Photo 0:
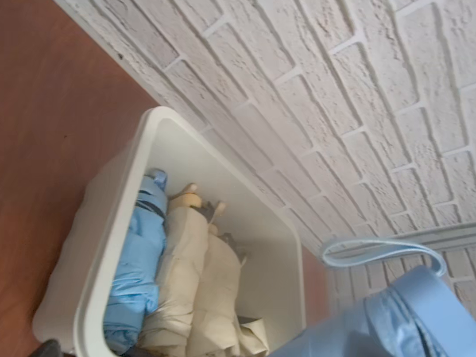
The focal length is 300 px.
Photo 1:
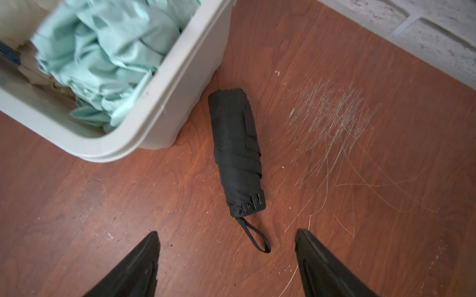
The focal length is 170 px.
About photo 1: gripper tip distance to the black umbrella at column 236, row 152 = 0.12 metres
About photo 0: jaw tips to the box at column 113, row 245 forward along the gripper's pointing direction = 0.10 metres
